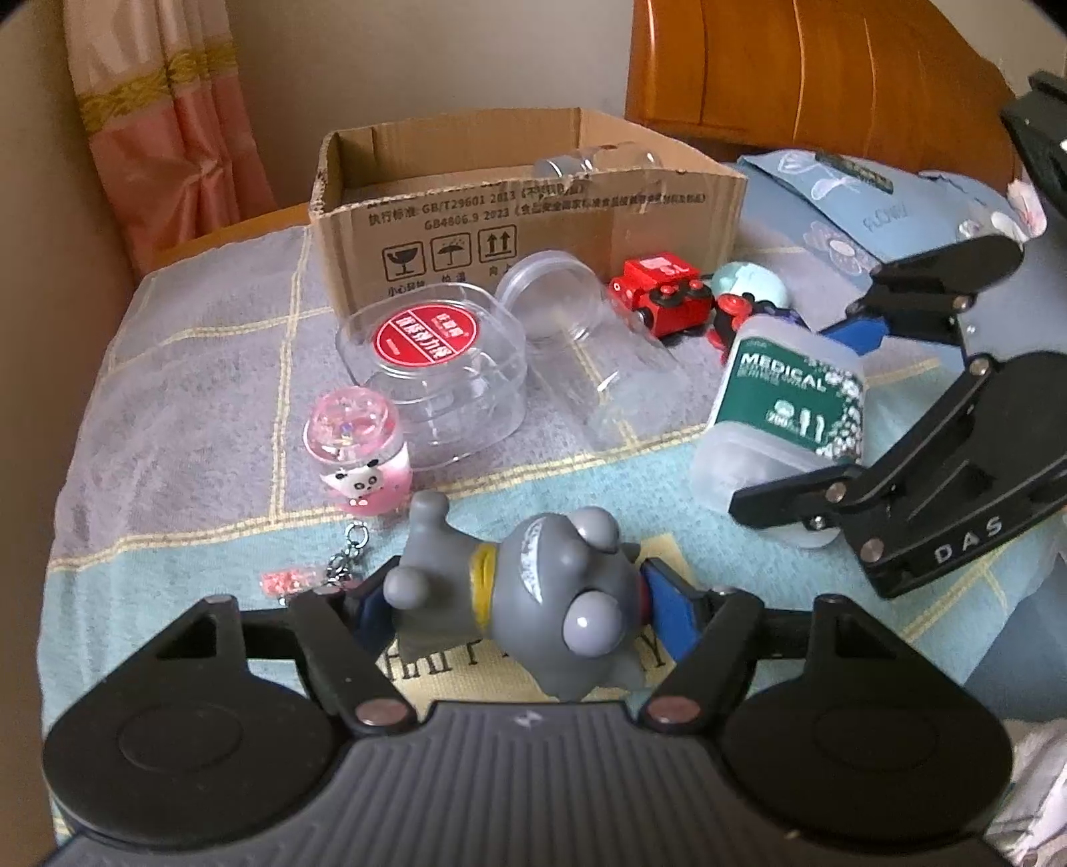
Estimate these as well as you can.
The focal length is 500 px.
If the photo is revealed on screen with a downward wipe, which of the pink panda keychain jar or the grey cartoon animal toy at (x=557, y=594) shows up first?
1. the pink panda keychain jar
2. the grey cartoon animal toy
1
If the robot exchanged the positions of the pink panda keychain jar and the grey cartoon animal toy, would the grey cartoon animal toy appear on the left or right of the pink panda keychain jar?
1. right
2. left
2
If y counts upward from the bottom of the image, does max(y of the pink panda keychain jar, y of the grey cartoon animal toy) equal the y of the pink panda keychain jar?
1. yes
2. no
1
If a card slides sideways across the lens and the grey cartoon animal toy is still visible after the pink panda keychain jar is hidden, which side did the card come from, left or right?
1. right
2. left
2
